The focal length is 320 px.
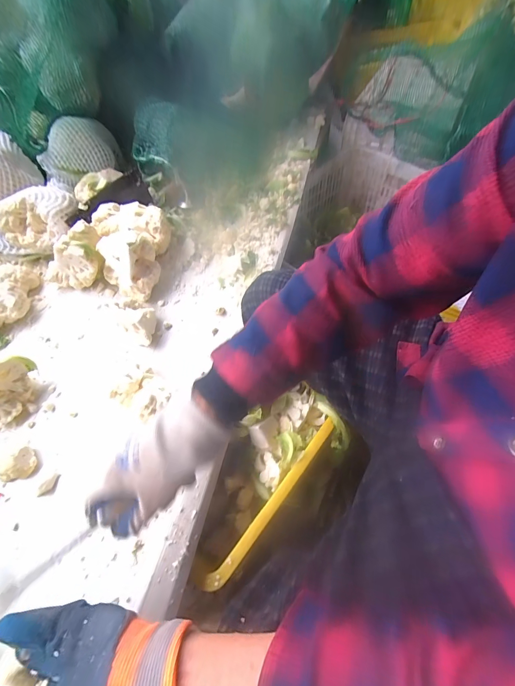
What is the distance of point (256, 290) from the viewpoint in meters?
0.495

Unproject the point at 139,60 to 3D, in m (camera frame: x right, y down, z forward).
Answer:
(-0.306, -0.734, 0.824)

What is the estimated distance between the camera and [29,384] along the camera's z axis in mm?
498

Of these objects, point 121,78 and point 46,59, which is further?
point 121,78

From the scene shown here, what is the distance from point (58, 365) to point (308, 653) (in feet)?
1.687

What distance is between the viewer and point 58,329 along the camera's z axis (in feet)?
1.898

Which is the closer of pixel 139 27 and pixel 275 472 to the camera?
pixel 275 472

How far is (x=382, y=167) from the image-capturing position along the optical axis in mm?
1116

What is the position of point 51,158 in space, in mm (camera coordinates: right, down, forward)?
(-437, -392, 674)

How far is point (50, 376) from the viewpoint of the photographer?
52.3 cm

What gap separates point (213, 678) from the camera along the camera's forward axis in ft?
0.807

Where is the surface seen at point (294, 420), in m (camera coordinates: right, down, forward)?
(0.066, 0.138, 0.563)

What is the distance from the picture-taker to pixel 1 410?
46.6 centimetres

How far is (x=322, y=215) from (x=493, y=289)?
1030 mm

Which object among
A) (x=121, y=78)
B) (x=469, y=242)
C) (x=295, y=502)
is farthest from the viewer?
(x=121, y=78)

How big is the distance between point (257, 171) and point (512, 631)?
0.891 metres

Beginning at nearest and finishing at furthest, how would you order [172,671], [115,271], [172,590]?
[172,671] → [172,590] → [115,271]

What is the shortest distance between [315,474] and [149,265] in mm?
559

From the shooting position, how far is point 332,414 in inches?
21.02

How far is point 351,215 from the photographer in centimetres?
114.7

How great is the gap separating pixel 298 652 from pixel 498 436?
0.741 feet

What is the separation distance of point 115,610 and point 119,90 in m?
1.001

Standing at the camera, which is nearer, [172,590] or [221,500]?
[172,590]
